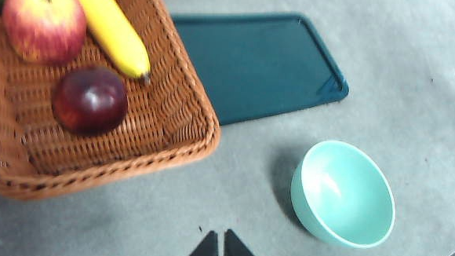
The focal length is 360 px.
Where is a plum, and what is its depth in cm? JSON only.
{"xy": [89, 100], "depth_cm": 29.3}
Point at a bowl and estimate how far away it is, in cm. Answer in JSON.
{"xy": [344, 194], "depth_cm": 44.3}
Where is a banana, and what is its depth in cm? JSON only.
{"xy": [106, 16], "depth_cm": 35.7}
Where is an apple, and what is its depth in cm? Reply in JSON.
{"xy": [45, 20], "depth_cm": 30.2}
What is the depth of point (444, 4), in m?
0.84
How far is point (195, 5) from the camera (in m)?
0.49
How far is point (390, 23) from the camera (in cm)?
69.0
